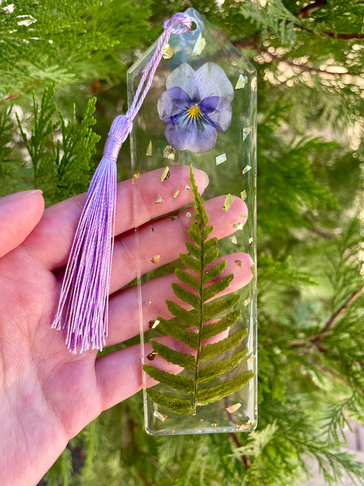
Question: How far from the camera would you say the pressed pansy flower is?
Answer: 219 mm

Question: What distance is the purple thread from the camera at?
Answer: 218 mm

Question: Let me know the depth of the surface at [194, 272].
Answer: 224 mm

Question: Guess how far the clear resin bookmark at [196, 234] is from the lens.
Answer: 215 mm

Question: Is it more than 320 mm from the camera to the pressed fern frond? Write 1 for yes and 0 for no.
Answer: 0

